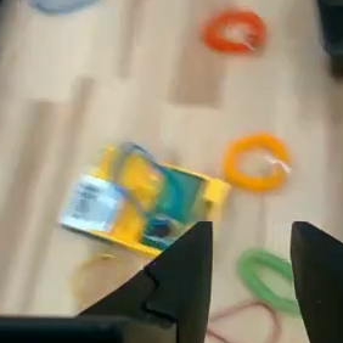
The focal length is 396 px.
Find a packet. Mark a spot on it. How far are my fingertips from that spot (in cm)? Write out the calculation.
Where the fingertips would meet: pixel (252, 236), depth ≈ 10.9 cm
Packet: pixel (139, 203), depth ≈ 29.7 cm
Ahead = object depth − fingertip depth = 29.7 − 10.9 = 18.8 cm
Right of the fingertips ≈ -6.7 cm
Down from the fingertips ≈ 0.7 cm
Total distance = √(ahead² + right² + down²) = √(18.8² + (-6.7)² + 0.7²) = 20.0 cm
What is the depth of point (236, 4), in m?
0.370
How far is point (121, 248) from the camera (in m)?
0.299
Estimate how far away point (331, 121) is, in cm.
31.7
